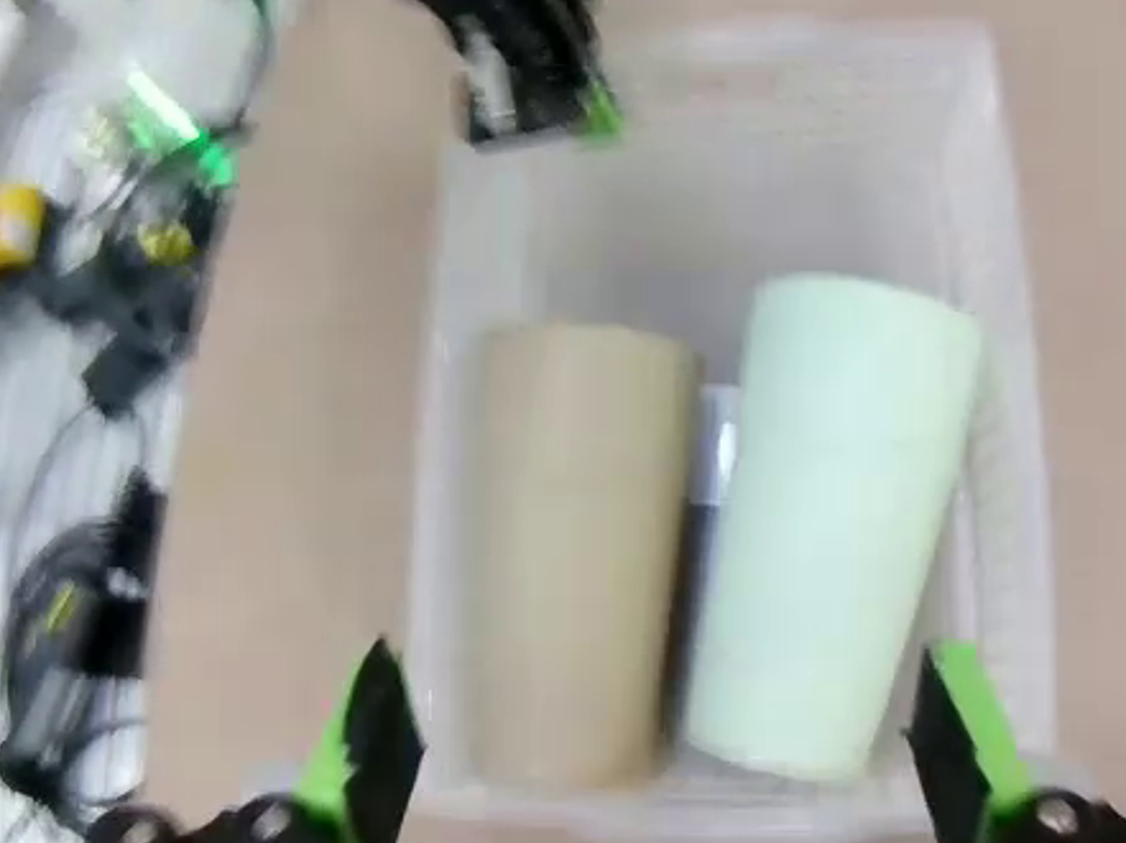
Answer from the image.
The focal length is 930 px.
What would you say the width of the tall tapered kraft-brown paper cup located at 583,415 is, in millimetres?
67 mm.
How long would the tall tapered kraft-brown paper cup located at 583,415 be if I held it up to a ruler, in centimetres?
15.0 cm.
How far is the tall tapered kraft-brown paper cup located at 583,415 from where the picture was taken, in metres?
0.290 m.
